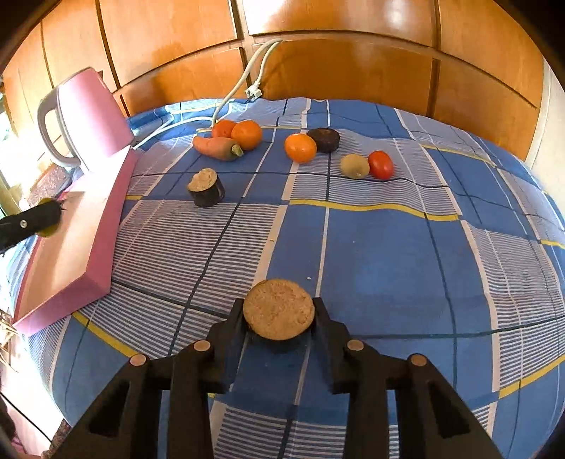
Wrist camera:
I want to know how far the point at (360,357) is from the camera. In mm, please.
68 mm

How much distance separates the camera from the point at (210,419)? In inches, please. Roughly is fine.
3 in

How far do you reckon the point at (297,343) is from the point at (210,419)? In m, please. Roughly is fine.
0.07 m

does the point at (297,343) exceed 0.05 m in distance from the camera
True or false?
true

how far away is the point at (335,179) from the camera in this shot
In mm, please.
200 mm

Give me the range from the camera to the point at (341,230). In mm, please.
159 mm

